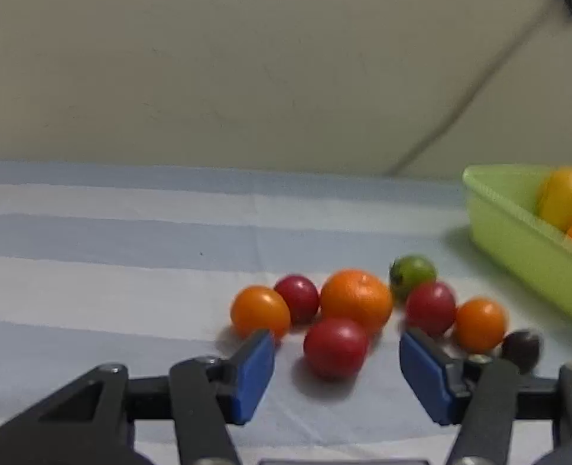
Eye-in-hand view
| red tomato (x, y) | (x=336, y=348) |
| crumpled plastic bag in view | NO |
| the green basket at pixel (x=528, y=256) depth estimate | 0.269 m |
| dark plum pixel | (x=522, y=348) |
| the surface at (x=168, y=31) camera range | 0.353 m |
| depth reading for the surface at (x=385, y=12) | 0.366 m |
